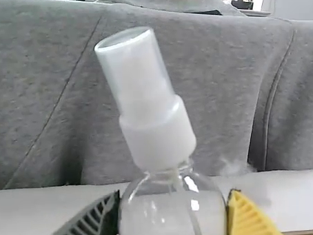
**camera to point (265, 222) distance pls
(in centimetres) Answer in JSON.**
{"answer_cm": 10.0}

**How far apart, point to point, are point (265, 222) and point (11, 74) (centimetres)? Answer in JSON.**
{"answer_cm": 27.5}

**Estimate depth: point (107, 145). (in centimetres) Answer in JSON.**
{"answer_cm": 33.6}

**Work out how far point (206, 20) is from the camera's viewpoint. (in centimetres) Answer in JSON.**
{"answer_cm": 31.6}

